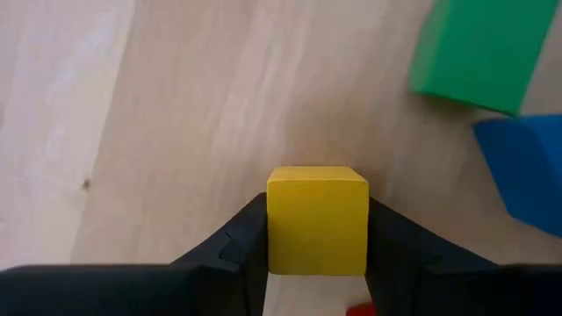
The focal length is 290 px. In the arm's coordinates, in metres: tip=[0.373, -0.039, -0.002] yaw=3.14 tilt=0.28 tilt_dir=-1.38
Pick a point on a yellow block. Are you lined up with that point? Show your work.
Yellow block: at (317, 219)
Spot straight below the gripper: (309, 210)
Error right in the image ≈ 0.001 m
Error up in the image ≈ 0.005 m, ignoring height (the point only appears below the landing spot because of the viewpoint)
Image right, in the arm's axes = (cos(yaw), sin(yaw)) = (cos(3.14), sin(3.14)) = (-1.000, 0.002)
Image up, in the arm's axes = (-sin(yaw), cos(yaw)) = (-0.002, -1.000)
Move = error right * image right + error up * image up = 0.001 * (-1.000, 0.002) + 0.005 * (-0.002, -1.000) = (-0.001, -0.005) m
Target = tip + move = (0.373, -0.039) + (-0.001, -0.005) = (0.372, -0.044) m
Length of the move = sqrt((-0.001)^2 + (-0.005)^2) = 0.005 m
Lined up (within 0.02 m)? 0.005 < 0.02, so yes
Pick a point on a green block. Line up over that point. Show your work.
Green block: at (479, 53)
Spot straight below the gripper: (309, 210)
Error right in the image ≈ 0.047 m
Error up in the image ≈ 0.052 m
Image right, in the arm's axes = (cos(yaw), sin(yaw)) = (cos(3.14), sin(3.14)) = (-1.000, 0.002)
Image up, in the arm's axes = (-sin(yaw), cos(yaw)) = (-0.002, -1.000)
Move = error right * image right + error up * image up = 0.047 * (-1.000, 0.002) + 0.052 * (-0.002, -1.000) = (-0.047, -0.052) m
Target = tip + move = (0.373, -0.039) + (-0.047, -0.052) = (0.326, -0.091) m
Length of the move = sqrt((-0.047)^2 + (-0.052)^2) = 0.070 m
Lined up before the move (within 0.02 m)? 0.070 >= 0.02, so no
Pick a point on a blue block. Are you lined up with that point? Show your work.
Blue block: at (527, 171)
Spot straight below the gripper: (309, 210)
Error right in the image ≈ 0.064 m
Error up in the image ≈ 0.017 m
Image right, in the arm's axes = (cos(yaw), sin(yaw)) = (cos(3.14), sin(3.14)) = (-1.000, 0.002)
Image up, in the arm's axes = (-sin(yaw), cos(yaw)) = (-0.002, -1.000)
Move = error right * image right + error up * image up = 0.064 * (-1.000, 0.002) + 0.017 * (-0.002, -1.000) = (-0.064, -0.017) m
Target = tip + move = (0.373, -0.039) + (-0.064, -0.017) = (0.309, -0.056) m
Length of the move = sqrt((-0.064)^2 + (-0.017)^2) = 0.066 m
Lined up (within 0.02 m)? 0.066 >= 0.02, so no
